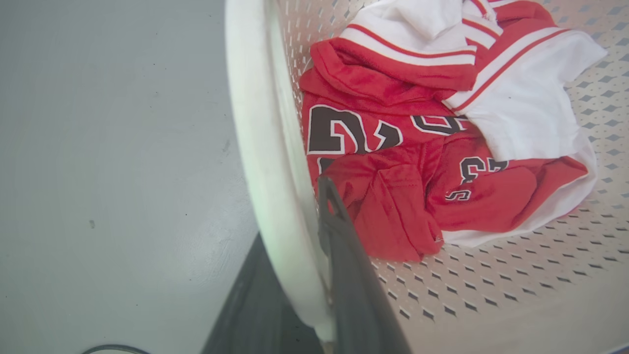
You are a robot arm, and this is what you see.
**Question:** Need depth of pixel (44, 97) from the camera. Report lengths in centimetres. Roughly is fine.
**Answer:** 26 cm from the camera.

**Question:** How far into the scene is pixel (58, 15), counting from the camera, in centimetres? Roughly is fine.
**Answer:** Somewhere near 25 cm.

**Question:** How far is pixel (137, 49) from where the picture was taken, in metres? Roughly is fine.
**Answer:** 0.27 m.

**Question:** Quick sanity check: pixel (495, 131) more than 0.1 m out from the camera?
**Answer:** Yes

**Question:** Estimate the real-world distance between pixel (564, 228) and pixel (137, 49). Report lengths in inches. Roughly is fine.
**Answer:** Straight line: 19 in.

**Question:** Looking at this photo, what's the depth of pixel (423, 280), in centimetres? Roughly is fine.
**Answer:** Estimated at 19 cm.

